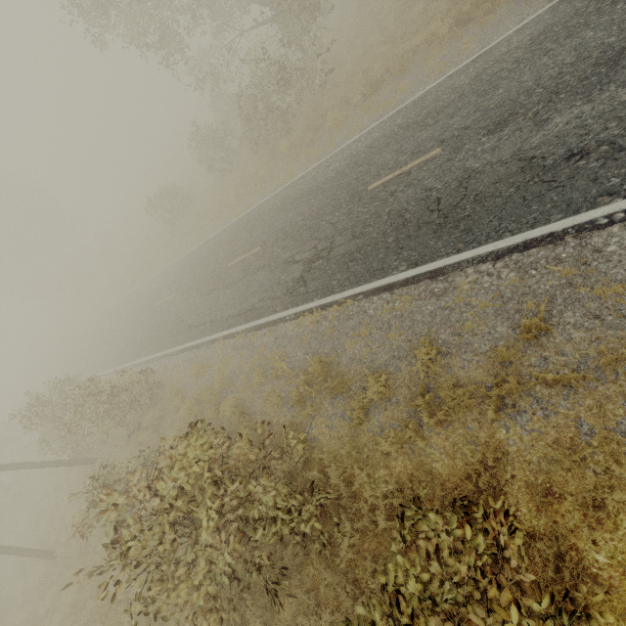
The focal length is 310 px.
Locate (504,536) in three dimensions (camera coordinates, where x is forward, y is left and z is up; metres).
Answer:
(2.92, -1.78, -2.08)

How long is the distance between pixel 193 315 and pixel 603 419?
550 inches

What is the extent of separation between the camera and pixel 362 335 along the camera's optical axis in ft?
24.7

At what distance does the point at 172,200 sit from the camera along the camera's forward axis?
81.8 feet

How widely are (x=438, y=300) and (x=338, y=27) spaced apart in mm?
23717

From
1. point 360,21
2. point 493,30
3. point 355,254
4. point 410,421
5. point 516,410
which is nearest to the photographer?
point 516,410

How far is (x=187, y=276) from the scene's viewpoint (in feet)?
57.2

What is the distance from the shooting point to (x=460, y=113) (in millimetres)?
8477

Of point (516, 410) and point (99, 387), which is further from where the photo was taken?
point (99, 387)

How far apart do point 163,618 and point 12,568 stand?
17.7 metres

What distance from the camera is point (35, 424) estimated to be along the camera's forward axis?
12.7 meters

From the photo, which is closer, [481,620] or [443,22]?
[481,620]

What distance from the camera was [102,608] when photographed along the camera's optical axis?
9.05 meters

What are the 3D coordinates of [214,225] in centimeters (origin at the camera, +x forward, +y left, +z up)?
(1880, 590, 526)

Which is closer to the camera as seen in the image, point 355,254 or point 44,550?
point 355,254

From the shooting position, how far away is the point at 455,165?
304 inches

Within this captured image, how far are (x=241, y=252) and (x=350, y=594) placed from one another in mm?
12068

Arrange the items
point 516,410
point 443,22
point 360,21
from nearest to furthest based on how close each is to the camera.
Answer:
point 516,410 → point 443,22 → point 360,21

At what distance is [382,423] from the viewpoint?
625 cm

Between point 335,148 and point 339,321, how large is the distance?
8592mm

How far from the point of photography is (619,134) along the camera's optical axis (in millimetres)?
5492

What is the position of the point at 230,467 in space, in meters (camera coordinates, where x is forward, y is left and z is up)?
(5.35, 1.41, -2.63)
